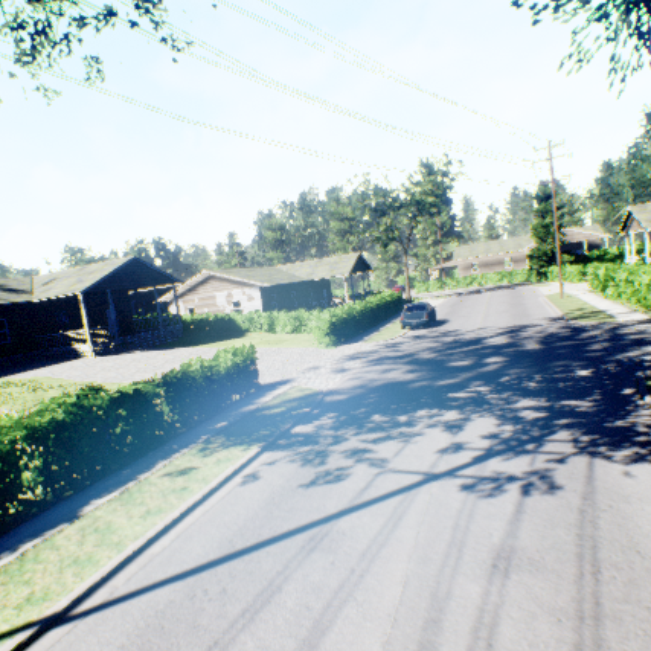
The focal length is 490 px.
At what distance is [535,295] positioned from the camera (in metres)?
47.0

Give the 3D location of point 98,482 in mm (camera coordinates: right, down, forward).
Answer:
(-5439, 3759, 11021)

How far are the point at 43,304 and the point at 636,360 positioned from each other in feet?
112

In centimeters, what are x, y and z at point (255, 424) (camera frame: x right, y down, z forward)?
(-216, 300, 1442)

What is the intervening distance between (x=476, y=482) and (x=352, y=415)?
5761 millimetres

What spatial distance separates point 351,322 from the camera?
33.4 metres

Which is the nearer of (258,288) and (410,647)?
(410,647)

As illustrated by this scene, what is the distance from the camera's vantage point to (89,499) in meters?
10.1

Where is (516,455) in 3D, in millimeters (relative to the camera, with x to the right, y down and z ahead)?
(3799, 2650, 10210)

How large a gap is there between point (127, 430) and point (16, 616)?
678cm

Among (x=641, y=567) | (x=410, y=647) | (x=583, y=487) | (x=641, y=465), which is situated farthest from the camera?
(x=641, y=465)

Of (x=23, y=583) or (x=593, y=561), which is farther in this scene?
(x=23, y=583)

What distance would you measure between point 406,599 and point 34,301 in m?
32.6

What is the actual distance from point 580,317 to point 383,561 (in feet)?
81.5

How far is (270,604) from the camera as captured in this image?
615cm

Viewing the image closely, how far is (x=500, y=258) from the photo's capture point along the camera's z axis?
8238cm

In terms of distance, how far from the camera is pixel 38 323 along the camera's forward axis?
32.4 metres

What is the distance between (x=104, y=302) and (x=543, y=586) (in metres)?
38.8

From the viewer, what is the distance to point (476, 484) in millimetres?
9068

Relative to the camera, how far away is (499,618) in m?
5.59

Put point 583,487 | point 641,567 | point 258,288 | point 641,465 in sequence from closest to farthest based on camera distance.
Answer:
point 641,567
point 583,487
point 641,465
point 258,288

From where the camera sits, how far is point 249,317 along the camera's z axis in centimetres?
4144

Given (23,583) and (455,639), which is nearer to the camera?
(455,639)
